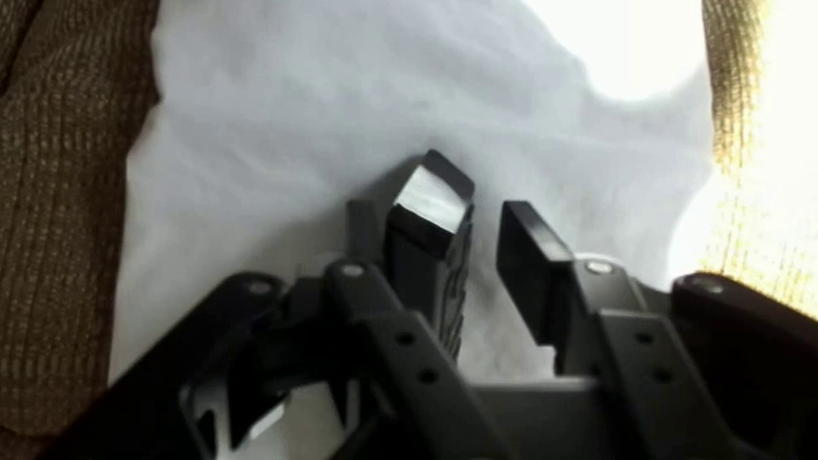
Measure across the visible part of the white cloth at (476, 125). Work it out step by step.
Physical size ≈ 18.1 cm
Edges: (146, 125), (710, 125)
Size in the image = 710 - 146 = 564 px
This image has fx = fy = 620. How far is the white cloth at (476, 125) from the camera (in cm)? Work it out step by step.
Depth = focal length * physical size / size in the image = 620 * 18.1 / 564 = 19.9 cm
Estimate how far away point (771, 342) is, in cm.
10.4
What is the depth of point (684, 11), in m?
0.216
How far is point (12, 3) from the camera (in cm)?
26.6
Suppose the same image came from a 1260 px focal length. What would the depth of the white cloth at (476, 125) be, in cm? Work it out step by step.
Depth = focal length * physical size / size in the image = 1260 * 18.1 / 564 = 40.4 cm
